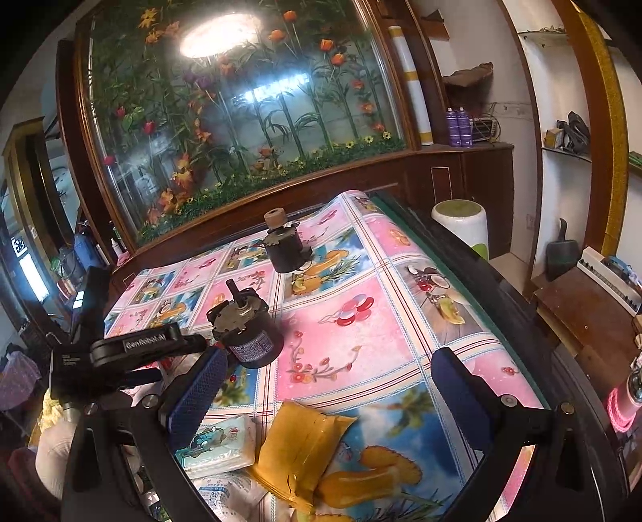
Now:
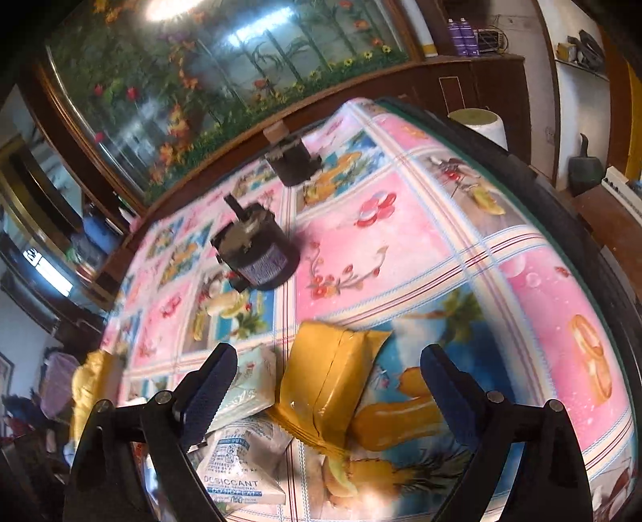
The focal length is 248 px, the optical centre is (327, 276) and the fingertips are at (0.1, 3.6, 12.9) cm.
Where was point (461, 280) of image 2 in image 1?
[418, 380]
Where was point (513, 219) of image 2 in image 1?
[471, 328]
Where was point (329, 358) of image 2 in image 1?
[304, 433]
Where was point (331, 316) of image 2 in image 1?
[307, 399]
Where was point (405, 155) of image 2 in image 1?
[386, 262]
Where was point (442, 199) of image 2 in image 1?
[412, 308]
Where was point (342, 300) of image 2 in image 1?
[318, 387]
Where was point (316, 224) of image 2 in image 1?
[301, 315]
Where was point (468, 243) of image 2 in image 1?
[427, 349]
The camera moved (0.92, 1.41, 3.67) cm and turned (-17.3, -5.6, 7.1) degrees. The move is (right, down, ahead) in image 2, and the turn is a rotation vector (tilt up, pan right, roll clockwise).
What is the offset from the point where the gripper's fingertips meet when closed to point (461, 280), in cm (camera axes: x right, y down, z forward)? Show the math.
Match in image 1: (418, 380)
Lens distortion: too large to triangulate
Depth by eye ~ 13.9 cm
Right of the camera ~ 8.4 cm
Down from the camera ~ 0.2 cm
From the fingertips = (right, down, depth) - fingertips = (8.4, 0.2, 13.9) - (0.1, 3.6, 12.9) = (8.3, -3.4, 1.0) cm
If I closed now, would that point be between the fingertips? no
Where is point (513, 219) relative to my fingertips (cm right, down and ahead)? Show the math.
Match in image 1: (471, 328)
Lens distortion: too large to triangulate
Depth by eye ~ 13.6 cm
Right of the camera ~ 13.3 cm
Down from the camera ~ -4.0 cm
From the fingertips = (right, down, depth) - fingertips = (13.3, -4.0, 13.6) - (0.1, 3.6, 12.9) = (13.2, -7.6, 0.7) cm
If I closed now, would that point be between the fingertips? no
